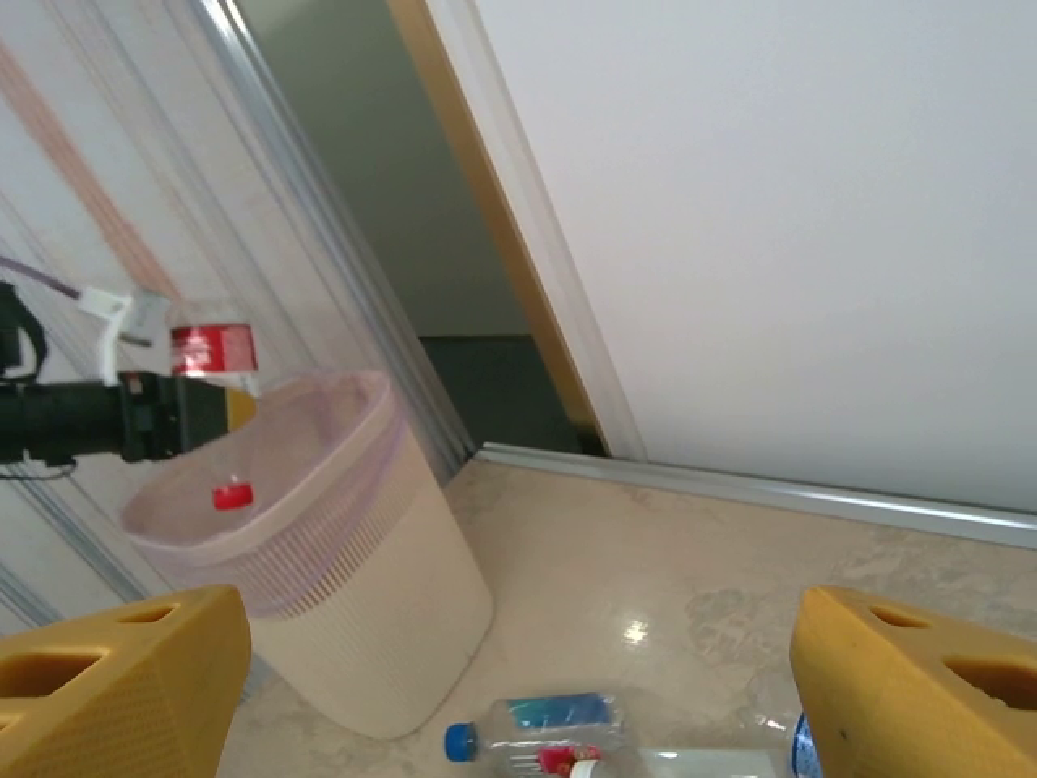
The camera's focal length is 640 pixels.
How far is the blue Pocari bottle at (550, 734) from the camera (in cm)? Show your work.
True size ≈ 15.9 cm
Opposite edges: (444, 738), (625, 732)
Apparent size = √((625 − 444)² + (738 − 732)²) = 181 px
Distance from the camera = focal length × true size ÷ apparent size = 640 × 15.9 ÷ 181 = 56.2 cm
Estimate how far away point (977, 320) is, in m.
0.549
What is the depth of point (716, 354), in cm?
74.8
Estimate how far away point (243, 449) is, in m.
0.663
